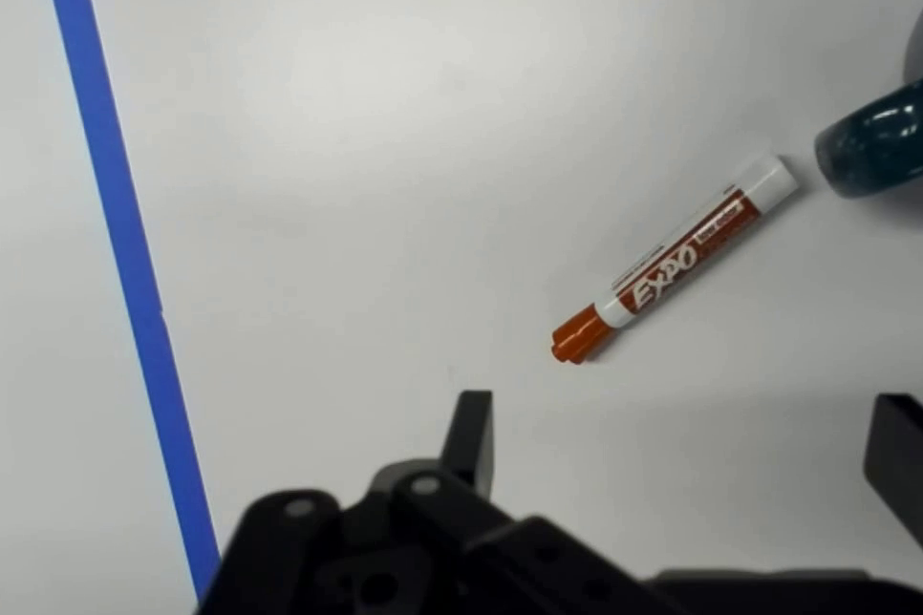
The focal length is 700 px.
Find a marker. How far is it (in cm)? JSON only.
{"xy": [681, 265], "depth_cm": 28.3}
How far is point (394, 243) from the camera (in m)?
0.330
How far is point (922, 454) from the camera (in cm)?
13.7
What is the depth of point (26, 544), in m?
0.453
